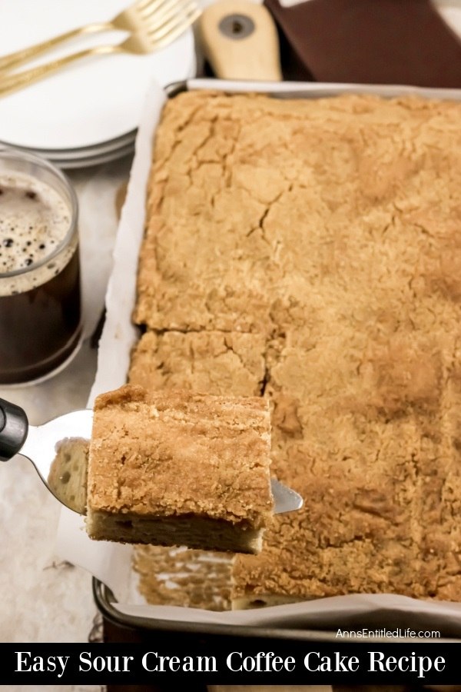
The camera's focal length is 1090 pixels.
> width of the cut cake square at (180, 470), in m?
0.065 m
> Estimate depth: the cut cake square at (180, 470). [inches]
15.3 in
